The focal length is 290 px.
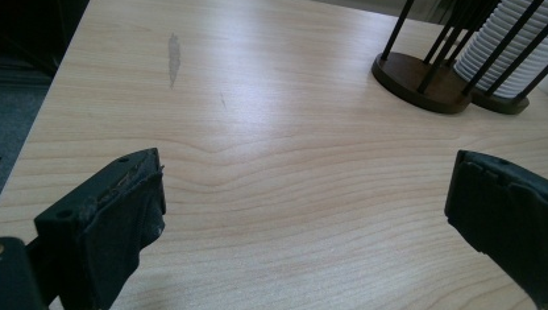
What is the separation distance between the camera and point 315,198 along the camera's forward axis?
16.2 centimetres

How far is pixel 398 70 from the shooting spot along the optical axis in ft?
0.996

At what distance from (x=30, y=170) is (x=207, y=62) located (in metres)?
0.151

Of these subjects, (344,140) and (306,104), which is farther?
(306,104)

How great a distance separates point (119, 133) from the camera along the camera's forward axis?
0.533 feet

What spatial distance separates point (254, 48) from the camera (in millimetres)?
287

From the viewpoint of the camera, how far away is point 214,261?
12.3 cm

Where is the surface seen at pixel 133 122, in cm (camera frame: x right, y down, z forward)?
(-8.4, -2.0, 17.2)

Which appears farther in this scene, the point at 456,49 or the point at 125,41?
the point at 456,49

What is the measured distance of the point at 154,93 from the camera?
19.7cm

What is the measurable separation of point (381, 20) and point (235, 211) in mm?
482

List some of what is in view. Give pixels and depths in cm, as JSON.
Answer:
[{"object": "holder", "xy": [418, 81], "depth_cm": 29.5}]

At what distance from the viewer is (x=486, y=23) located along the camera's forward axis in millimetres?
311

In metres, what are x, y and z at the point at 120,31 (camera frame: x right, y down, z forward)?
(-0.134, -0.108, 0.248)

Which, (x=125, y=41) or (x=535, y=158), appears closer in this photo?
(x=125, y=41)

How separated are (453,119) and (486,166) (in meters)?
0.239

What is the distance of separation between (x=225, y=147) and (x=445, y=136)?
19.6cm

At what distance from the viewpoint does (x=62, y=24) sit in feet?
3.390
